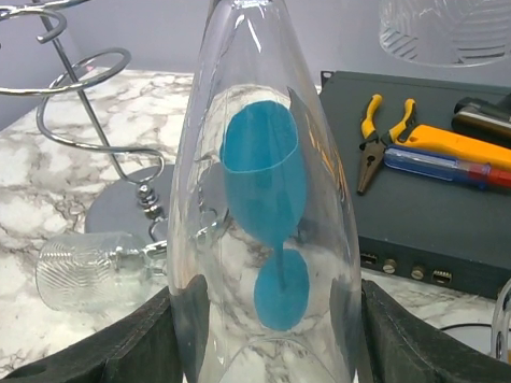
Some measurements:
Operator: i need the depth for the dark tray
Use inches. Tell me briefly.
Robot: About 13.7 inches from the camera.
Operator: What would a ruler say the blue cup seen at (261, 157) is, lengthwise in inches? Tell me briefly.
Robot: Around 1.2 inches, longest side.
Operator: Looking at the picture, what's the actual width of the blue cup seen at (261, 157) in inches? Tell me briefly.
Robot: About 0.6 inches.
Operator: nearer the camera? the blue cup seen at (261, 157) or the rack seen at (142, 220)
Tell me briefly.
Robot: The blue cup is in front.
